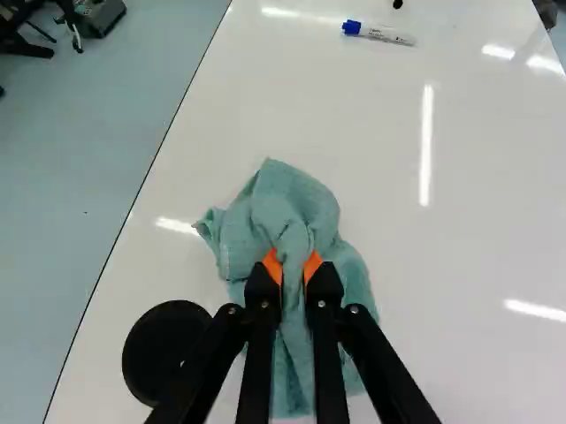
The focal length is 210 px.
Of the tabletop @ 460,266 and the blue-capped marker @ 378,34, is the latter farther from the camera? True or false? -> True
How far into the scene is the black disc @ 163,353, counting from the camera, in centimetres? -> Approx. 19.4cm
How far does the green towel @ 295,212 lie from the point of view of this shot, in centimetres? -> Approx. 15.9cm
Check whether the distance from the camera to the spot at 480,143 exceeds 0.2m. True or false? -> True
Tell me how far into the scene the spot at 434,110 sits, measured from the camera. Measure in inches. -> Approx. 11.6in
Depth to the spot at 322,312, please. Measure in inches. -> Approx. 4.9in
